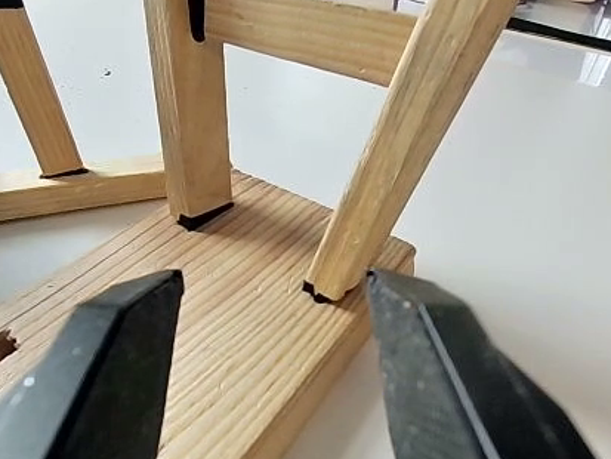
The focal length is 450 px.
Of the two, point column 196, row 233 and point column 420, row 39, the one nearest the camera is point column 420, row 39.
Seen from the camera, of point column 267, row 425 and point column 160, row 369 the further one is point column 267, row 425.
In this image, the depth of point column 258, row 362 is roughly 6.5 in.
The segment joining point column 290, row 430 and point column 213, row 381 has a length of 1.3 in.
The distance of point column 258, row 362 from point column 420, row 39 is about 4.9 in.
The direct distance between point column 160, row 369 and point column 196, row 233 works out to 5.9 in.
